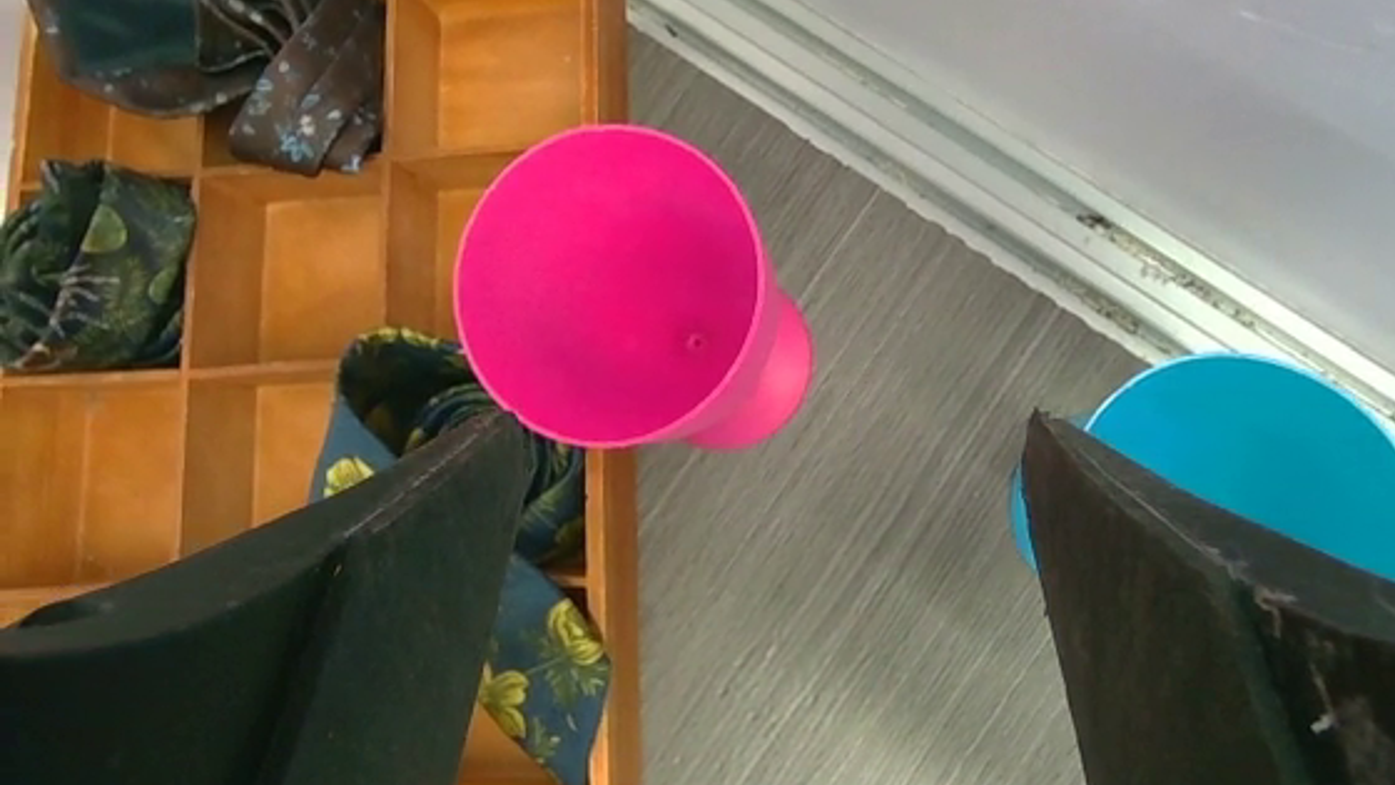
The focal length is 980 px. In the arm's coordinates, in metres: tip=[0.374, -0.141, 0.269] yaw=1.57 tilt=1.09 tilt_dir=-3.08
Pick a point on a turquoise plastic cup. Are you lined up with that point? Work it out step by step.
Turquoise plastic cup: at (1241, 432)
Spot straight below the gripper: (863, 497)
Gap right in the picture: about 0.108 m
Gap up in the picture: about 0.012 m
Picture right, in the arm's axes = (cos(yaw), sin(yaw)) = (cos(1.57), sin(1.57)) = (0.001, 1.000)
Picture up, in the arm's axes = (-sin(yaw), cos(yaw)) = (-1.000, 0.001)
Move = gap right * picture right + gap up * picture up = 0.108 * (0.001, 1.000) + 0.012 * (-1.000, 0.001) = (-0.012, 0.108) m
Goal = tip + move = (0.374, -0.141) + (-0.012, 0.108) = (0.362, -0.033) m
Length of the move = sqrt((-0.012)^2 + 0.108^2) = 0.109 m
Lined up (within 0.02 m)? 0.109 >= 0.02, so no
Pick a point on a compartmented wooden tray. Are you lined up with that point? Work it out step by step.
Compartmented wooden tray: at (130, 469)
Spot straight below the gripper: (863, 497)
Gap right in the picture: about -0.322 m
Gap up in the picture: about 0.014 m
Picture right, in the arm's axes = (cos(yaw), sin(yaw)) = (cos(1.57), sin(1.57)) = (0.001, 1.000)
Picture up, in the arm's axes = (-sin(yaw), cos(yaw)) = (-1.000, 0.001)
Move = gap right * picture right + gap up * picture up = -0.322 * (0.001, 1.000) + 0.014 * (-1.000, 0.001) = (-0.014, -0.322) m
Goal = tip + move = (0.374, -0.141) + (-0.014, -0.322) = (0.360, -0.463) m
Length of the move = sqrt((-0.014)^2 + (-0.322)^2) = 0.322 m
Lined up (within 0.02 m)? 0.322 >= 0.02, so no
